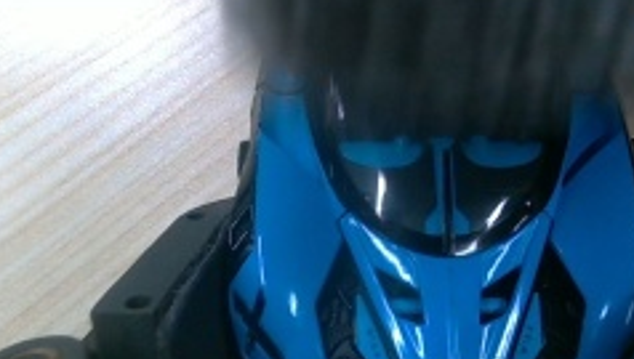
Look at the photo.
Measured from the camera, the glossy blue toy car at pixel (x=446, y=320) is 7.3 cm away.
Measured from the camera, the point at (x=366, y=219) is 8.1 cm away.
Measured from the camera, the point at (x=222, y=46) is 14.5 cm away.
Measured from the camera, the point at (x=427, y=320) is 7.4 cm away.
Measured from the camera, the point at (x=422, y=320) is 7.4 cm away.
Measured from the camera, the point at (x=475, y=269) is 7.5 cm away.
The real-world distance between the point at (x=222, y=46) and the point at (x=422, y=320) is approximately 9.4 cm.
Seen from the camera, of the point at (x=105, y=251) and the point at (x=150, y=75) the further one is the point at (x=150, y=75).
